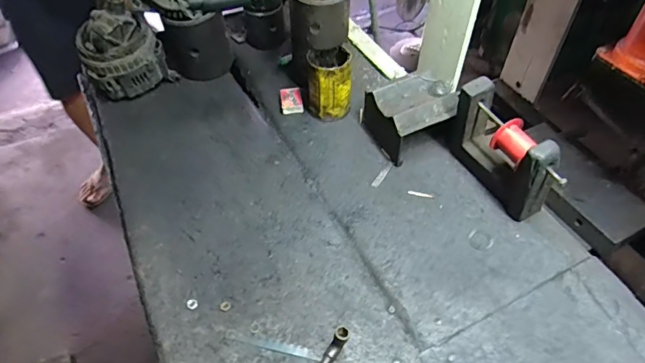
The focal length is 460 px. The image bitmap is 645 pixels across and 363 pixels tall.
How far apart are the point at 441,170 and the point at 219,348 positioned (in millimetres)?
431

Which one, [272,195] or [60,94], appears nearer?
[272,195]

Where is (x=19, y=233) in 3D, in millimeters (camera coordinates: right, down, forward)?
(-1173, 200, 1764)

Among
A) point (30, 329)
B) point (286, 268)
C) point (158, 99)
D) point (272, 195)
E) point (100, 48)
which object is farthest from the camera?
point (30, 329)

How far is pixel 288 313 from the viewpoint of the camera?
58.9 centimetres

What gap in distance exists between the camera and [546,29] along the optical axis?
1.080 metres

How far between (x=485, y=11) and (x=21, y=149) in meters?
2.199

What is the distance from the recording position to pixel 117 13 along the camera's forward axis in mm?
784

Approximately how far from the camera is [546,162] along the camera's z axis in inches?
22.78

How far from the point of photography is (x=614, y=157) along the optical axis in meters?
1.264

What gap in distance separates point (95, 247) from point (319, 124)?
1214 millimetres

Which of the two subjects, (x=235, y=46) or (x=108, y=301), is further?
(x=108, y=301)

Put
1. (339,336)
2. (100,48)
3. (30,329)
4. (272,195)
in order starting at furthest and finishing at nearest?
1. (30,329)
2. (100,48)
3. (272,195)
4. (339,336)

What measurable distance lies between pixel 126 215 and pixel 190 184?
0.107 meters

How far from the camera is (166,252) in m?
0.662

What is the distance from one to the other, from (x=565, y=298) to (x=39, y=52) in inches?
64.65

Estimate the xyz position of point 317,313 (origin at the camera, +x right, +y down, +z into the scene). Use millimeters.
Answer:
(-7, 171, 591)

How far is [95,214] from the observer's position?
5.645 ft

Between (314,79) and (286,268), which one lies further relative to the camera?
(314,79)

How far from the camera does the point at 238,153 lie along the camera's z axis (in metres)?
0.781

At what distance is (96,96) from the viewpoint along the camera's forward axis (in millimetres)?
909

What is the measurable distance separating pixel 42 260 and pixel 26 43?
2.458ft

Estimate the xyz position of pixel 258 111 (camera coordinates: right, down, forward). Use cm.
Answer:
(-12.0, -13.1, 85.4)
